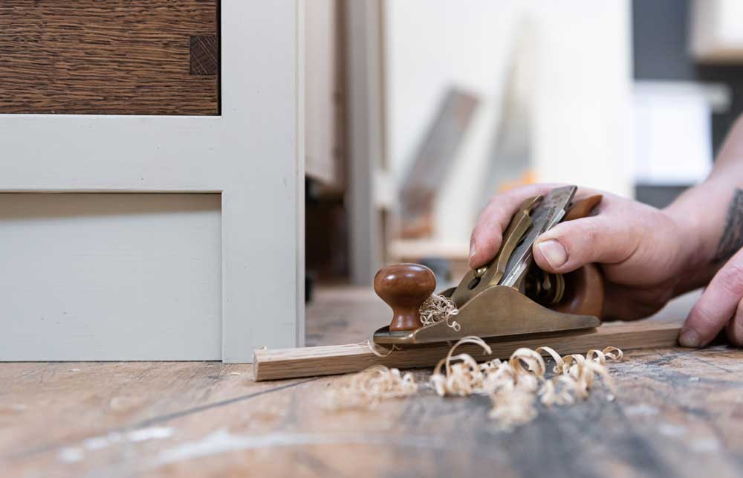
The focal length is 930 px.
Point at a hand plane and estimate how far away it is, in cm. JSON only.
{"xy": [500, 286], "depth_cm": 89.0}
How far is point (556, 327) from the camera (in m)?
0.929
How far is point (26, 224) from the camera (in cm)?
96.4
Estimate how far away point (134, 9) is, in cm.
95.9
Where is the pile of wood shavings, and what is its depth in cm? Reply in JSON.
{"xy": [490, 380], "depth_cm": 81.2}
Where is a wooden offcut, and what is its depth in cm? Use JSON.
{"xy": [437, 351], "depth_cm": 90.3}
